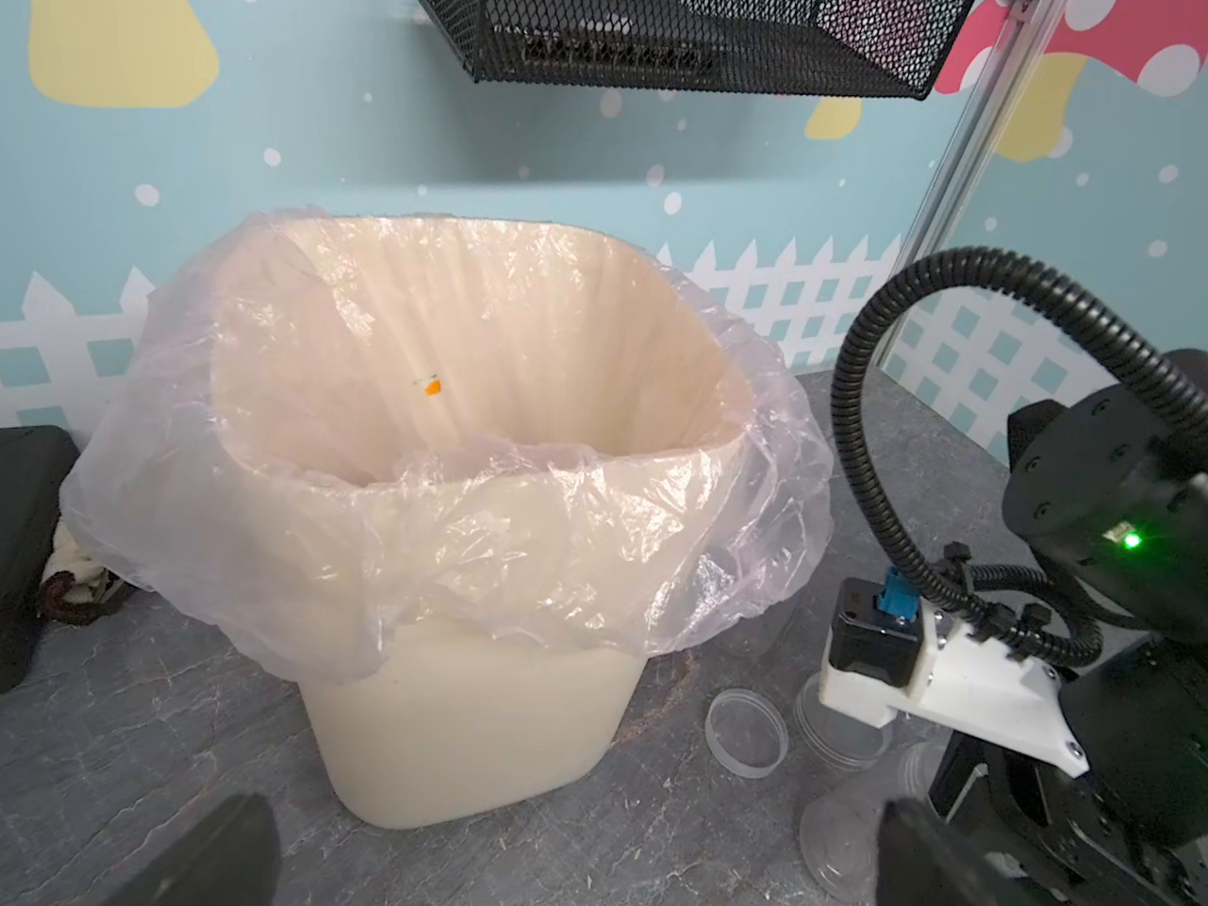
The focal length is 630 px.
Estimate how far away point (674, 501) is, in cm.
20.6
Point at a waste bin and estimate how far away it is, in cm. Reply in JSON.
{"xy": [490, 526], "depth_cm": 18.5}
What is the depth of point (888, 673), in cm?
25.4
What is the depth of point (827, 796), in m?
0.418
